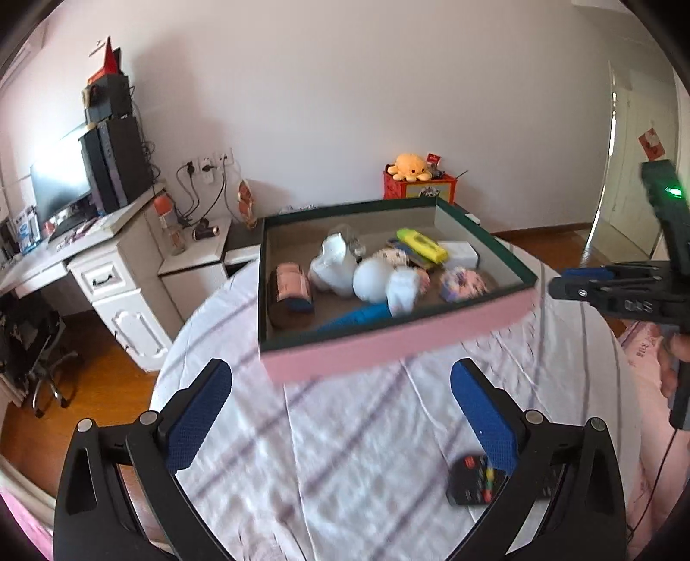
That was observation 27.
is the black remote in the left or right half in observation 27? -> right
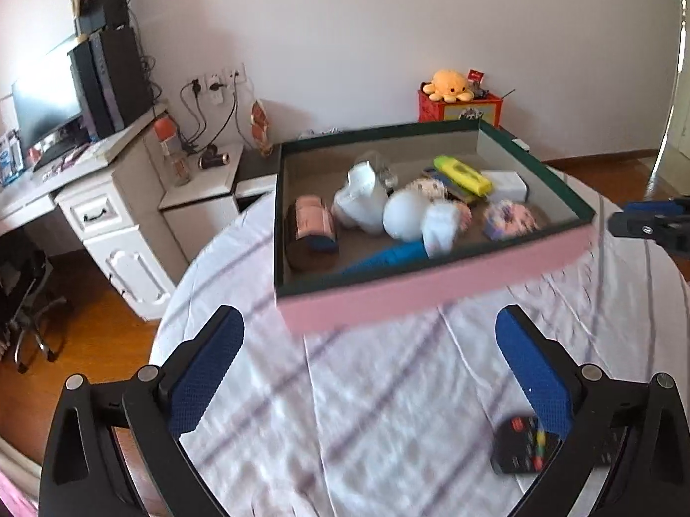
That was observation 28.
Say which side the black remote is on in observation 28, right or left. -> right
